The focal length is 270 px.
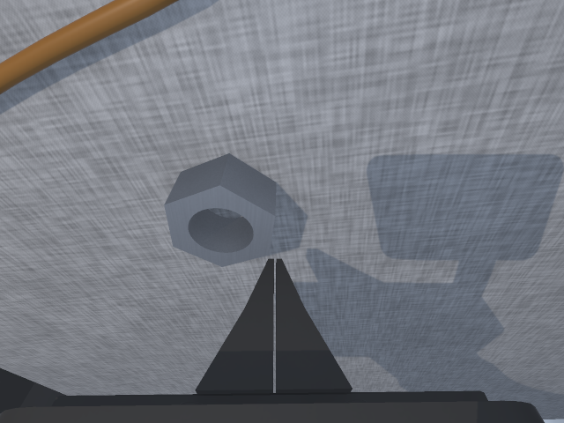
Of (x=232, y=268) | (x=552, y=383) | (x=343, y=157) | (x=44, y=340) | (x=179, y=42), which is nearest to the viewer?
(x=179, y=42)

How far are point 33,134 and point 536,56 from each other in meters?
0.167

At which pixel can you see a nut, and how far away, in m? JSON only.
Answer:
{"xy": [214, 229], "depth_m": 0.117}

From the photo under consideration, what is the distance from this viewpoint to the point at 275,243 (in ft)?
0.450

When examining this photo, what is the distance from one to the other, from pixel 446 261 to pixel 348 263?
0.173 feet

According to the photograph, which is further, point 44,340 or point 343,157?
point 44,340

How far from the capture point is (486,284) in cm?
16.1

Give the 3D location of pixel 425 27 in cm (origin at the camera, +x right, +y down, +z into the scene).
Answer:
(4.0, -5.1, 7.5)

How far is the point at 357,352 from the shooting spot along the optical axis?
9.20 inches

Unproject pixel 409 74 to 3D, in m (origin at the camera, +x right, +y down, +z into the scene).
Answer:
(0.039, -0.042, 0.083)

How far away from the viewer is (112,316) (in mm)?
191

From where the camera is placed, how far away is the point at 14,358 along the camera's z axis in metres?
0.246

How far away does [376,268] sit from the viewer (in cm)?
15.1

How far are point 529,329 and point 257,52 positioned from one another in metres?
0.264

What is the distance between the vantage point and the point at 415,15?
73 millimetres

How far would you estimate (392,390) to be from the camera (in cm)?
30.9

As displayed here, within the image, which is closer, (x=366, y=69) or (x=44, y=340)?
(x=366, y=69)

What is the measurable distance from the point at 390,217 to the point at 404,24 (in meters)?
0.075
